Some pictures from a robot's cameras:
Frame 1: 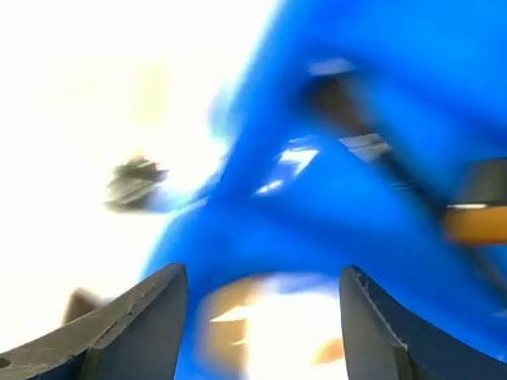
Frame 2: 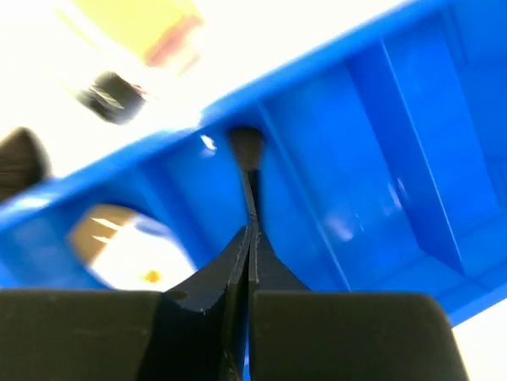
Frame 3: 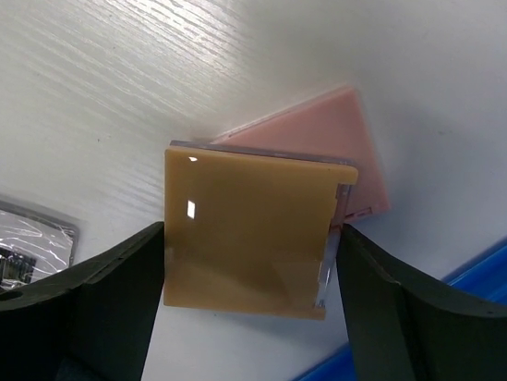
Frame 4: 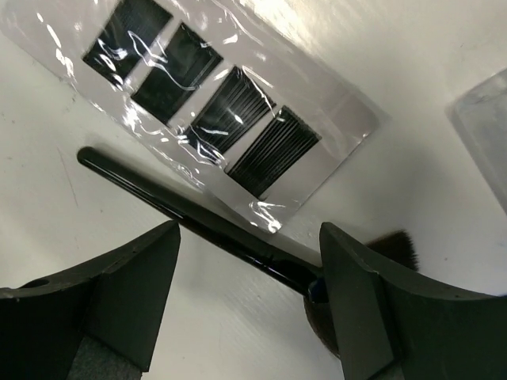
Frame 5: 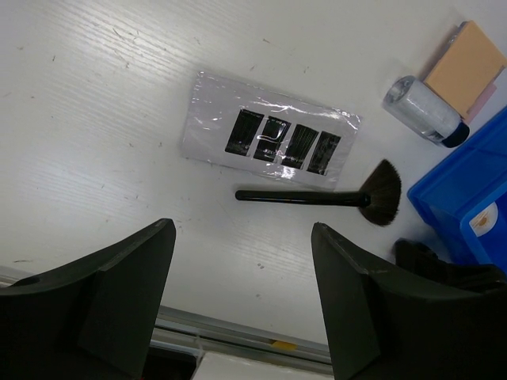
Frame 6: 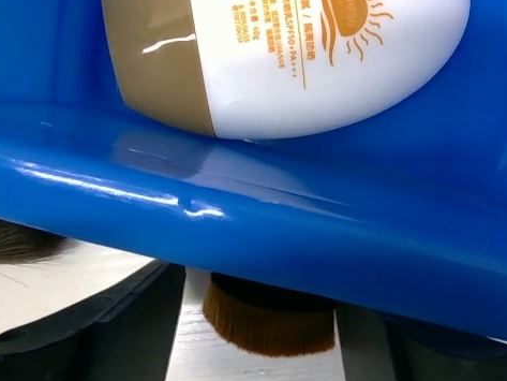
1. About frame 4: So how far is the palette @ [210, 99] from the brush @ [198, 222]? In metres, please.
0.062 meters
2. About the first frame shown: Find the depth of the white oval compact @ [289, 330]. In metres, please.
0.228 meters
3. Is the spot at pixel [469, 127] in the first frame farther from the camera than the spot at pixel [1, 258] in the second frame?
yes
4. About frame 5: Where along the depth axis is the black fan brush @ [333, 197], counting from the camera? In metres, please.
0.337 meters
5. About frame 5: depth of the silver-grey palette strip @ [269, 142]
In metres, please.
0.309 meters
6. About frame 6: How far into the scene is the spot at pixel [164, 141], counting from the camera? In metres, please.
0.101 meters
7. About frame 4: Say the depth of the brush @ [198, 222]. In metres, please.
0.161 meters
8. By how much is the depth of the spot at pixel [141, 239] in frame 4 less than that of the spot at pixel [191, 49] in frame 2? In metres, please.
0.114 meters
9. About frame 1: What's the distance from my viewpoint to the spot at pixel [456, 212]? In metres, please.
0.229 meters
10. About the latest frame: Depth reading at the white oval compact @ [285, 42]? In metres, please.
0.111 meters
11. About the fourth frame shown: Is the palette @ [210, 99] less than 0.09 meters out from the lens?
no
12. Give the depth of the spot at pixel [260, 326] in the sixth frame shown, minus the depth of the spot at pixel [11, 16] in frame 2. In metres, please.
-0.095 meters
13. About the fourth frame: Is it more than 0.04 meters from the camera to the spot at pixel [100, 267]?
yes
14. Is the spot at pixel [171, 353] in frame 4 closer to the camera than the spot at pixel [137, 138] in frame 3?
no
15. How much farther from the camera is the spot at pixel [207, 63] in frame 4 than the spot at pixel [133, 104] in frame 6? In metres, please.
0.020 meters
